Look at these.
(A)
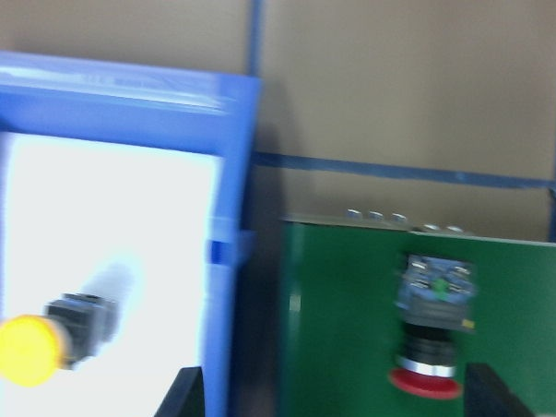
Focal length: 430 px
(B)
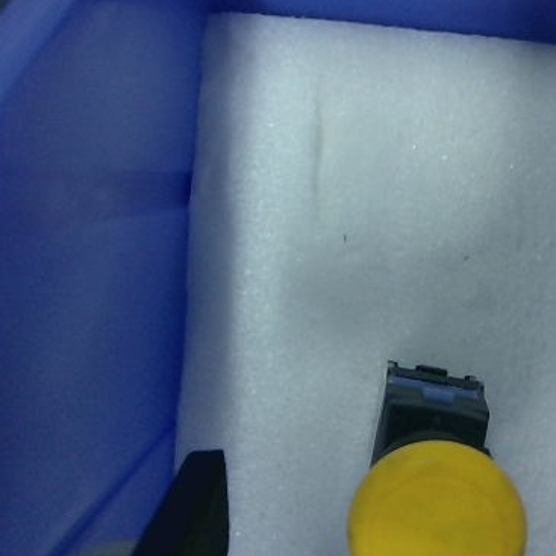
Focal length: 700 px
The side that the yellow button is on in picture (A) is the left.
